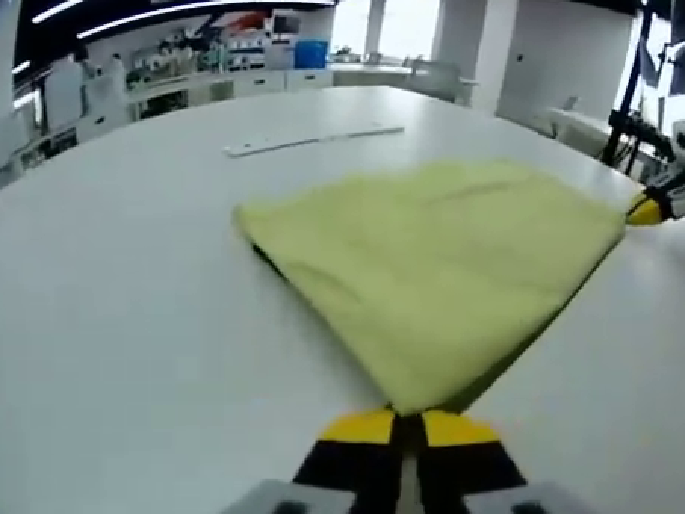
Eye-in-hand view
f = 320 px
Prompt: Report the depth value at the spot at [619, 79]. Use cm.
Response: 253.4 centimeters

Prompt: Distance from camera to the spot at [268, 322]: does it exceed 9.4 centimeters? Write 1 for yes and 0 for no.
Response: 1

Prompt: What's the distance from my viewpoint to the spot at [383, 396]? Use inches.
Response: 5.1 inches

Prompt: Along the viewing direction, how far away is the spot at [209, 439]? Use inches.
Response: 4.4 inches

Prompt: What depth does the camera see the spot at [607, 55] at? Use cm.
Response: 252.2 centimeters

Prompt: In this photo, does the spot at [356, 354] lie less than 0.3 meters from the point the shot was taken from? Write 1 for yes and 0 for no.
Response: 1

